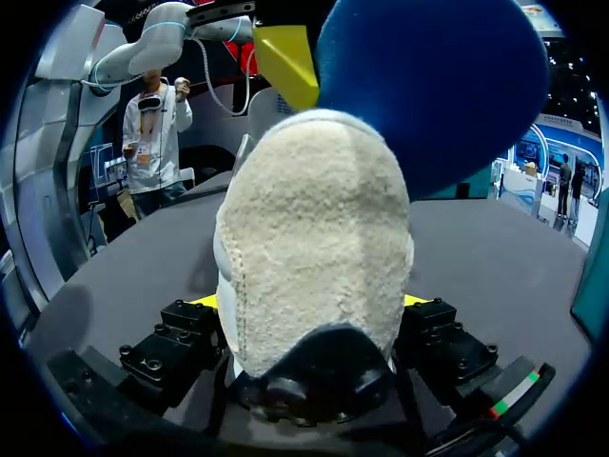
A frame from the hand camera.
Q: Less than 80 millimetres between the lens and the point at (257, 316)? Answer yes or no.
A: Yes
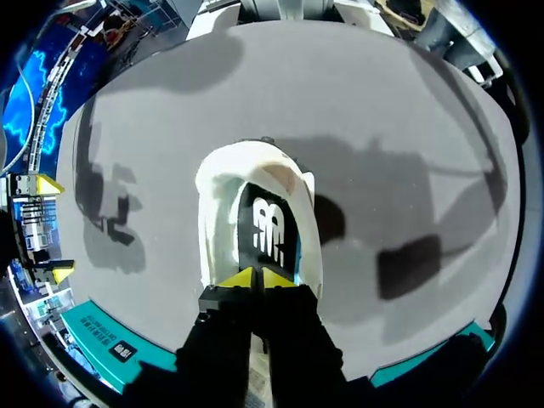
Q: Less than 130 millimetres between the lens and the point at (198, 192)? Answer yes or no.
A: No
